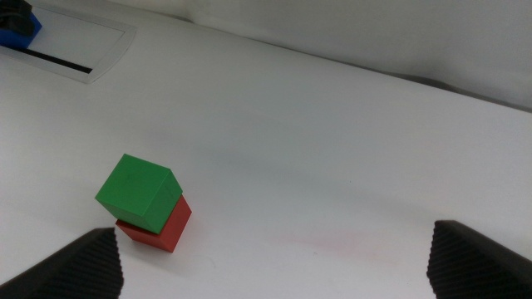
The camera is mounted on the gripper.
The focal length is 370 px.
Operator: Does the green cube located at (141,191) span more than 4.4cm in width? Return a boolean.
Robot: true
Operator: How far should the red cube located at (163,241) move left/right, up/down and forward/back, in the camera's frame, to reach where the green cube located at (141,191) is?
Robot: 0.7cm to the left, 5.6cm up, 4.7cm back
